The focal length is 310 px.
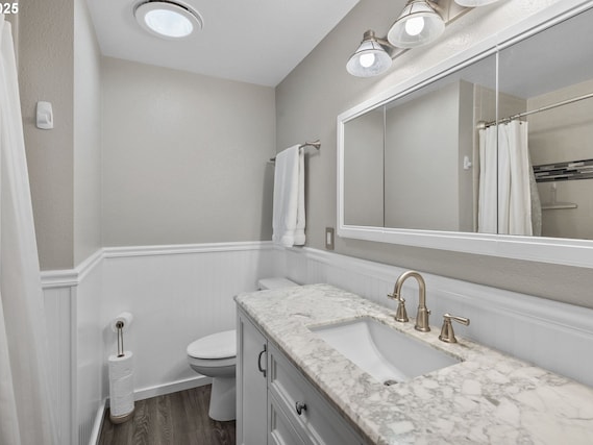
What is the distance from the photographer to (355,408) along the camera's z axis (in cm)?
65

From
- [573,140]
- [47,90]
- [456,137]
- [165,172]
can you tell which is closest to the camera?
[573,140]

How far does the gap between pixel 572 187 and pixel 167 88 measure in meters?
2.34

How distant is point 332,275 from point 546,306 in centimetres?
105

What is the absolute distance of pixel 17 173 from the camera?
0.86m

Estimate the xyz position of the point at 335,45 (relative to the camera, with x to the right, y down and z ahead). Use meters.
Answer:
(0.22, -1.01, 1.75)

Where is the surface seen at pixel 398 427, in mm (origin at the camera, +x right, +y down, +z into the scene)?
(196, 393, 587)

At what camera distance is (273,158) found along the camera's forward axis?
2508 mm

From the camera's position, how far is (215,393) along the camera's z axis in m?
1.94

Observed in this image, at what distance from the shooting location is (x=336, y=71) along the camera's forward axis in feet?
5.76

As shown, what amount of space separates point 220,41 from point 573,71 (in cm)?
178

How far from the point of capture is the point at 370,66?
1.32 meters

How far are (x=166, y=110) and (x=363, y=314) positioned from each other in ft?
6.33

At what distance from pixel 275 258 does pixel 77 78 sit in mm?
1705

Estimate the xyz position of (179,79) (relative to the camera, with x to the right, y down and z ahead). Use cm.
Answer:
(-84, -103, 226)

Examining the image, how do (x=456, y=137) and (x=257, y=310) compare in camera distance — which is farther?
(x=257, y=310)

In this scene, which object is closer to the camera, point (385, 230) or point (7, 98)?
point (7, 98)

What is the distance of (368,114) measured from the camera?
1.47m

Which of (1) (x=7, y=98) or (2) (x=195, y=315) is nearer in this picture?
(1) (x=7, y=98)

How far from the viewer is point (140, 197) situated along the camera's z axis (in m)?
2.15

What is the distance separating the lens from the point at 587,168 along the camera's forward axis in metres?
0.72

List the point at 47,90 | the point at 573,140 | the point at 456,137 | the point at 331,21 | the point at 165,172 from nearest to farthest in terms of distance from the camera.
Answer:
the point at 573,140
the point at 456,137
the point at 47,90
the point at 331,21
the point at 165,172

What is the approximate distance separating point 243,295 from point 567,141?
1288 millimetres
